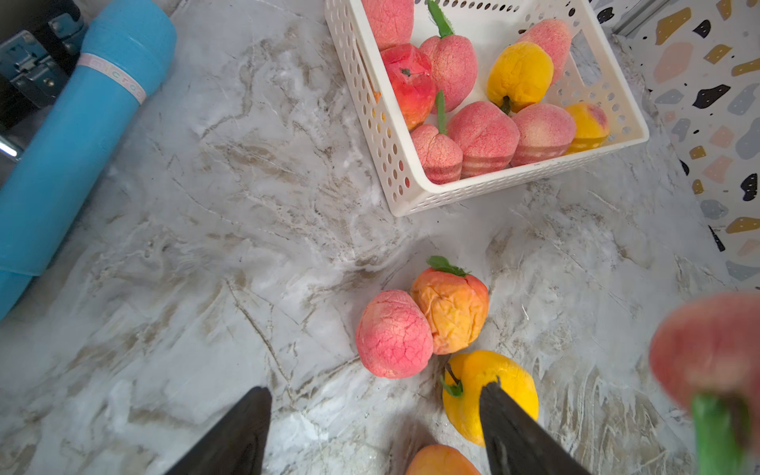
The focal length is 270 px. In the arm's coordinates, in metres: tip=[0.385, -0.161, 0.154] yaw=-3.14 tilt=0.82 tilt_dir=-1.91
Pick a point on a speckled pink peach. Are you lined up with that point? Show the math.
Speckled pink peach: pixel (394, 337)
Going straight down, the gripper lands at: (319, 361)
Offset right in the picture ≈ 0.043 m
Offset up in the picture ≈ 0.018 m
Picture right, in the arm's axes = (cos(yaw), sin(yaw)) = (cos(-3.14), sin(-3.14)) = (-1.000, -0.002)
Picture up, in the arm's axes = (-sin(yaw), cos(yaw)) = (0.002, -1.000)
Move = offset right * picture right + offset up * picture up = 0.043 * (-1.000, -0.002) + 0.018 * (0.002, -1.000) = (-0.043, -0.018) m
New position = tip + move = (0.385, -0.161) + (-0.043, -0.018) = (0.342, -0.179) m
Distance to move = sqrt((-0.043)^2 + (-0.018)^2) = 0.047 m
Lined up (within 0.02 m)? 0.047 >= 0.02, so no
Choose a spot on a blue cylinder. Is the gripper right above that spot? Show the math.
Blue cylinder: pixel (130, 37)
Going straight down, the gripper lands at: (319, 361)
Offset right in the picture ≈ -0.150 m
Offset up in the picture ≈ 0.209 m
Picture right, in the arm's axes = (cos(yaw), sin(yaw)) = (cos(-3.14), sin(-3.14)) = (-1.000, -0.002)
Picture up, in the arm's axes = (-sin(yaw), cos(yaw)) = (0.002, -1.000)
Move = offset right * picture right + offset up * picture up = -0.150 * (-1.000, -0.002) + 0.209 * (0.002, -1.000) = (0.150, -0.209) m
New position = tip + move = (0.385, -0.161) + (0.150, -0.209) = (0.535, -0.370) m
Distance to move = sqrt(0.150^2 + (-0.209)^2) = 0.257 m
Lined up (within 0.02 m)? 0.257 >= 0.02, so no
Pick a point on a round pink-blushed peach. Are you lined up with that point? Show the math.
Round pink-blushed peach: pixel (449, 52)
Going straight down, the gripper lands at: (319, 361)
Offset right in the picture ≈ 0.101 m
Offset up in the picture ≈ 0.268 m
Picture right, in the arm's axes = (cos(yaw), sin(yaw)) = (cos(-3.14), sin(-3.14)) = (-1.000, -0.002)
Picture up, in the arm's axes = (-sin(yaw), cos(yaw)) = (0.002, -1.000)
Move = offset right * picture right + offset up * picture up = 0.101 * (-1.000, -0.002) + 0.268 * (0.002, -1.000) = (-0.100, -0.268) m
New position = tip + move = (0.385, -0.161) + (-0.100, -0.268) = (0.285, -0.429) m
Distance to move = sqrt((-0.100)^2 + (-0.268)^2) = 0.286 m
Lined up (within 0.02 m)? 0.286 >= 0.02, so no
